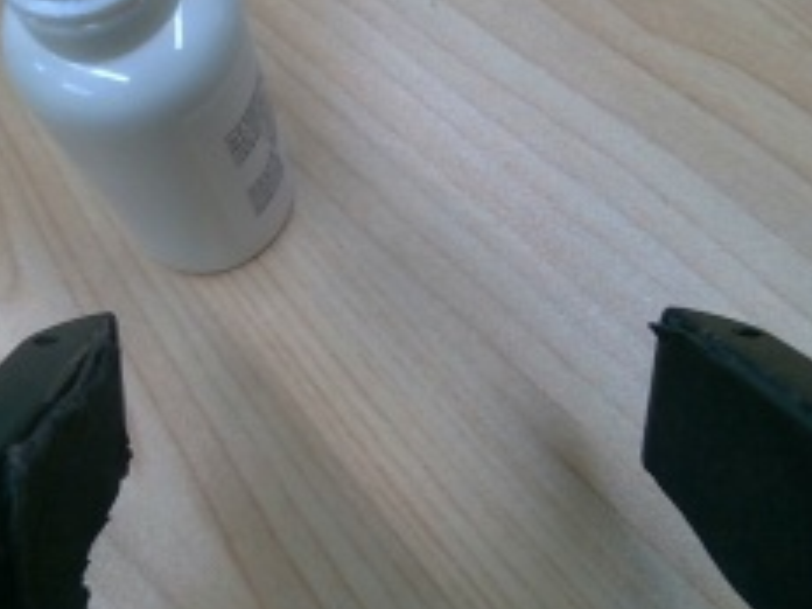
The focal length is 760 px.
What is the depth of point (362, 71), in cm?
14.5
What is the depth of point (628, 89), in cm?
13.8
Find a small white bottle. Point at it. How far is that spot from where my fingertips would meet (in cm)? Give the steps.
Where the fingertips would meet: pixel (384, 359), depth ≈ 11.2 cm
Small white bottle: pixel (131, 64), depth ≈ 8.7 cm
Ahead = object depth − fingertip depth = 8.7 − 11.2 = -2.5 cm
Right of the fingertips ≈ -3.1 cm
Down from the fingertips ≈ -3.6 cm
Distance = √(ahead² + right² + down²) = √((-2.5)² + (-3.1)² + (-3.6)²) = 5.4 cm
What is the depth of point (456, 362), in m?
0.12
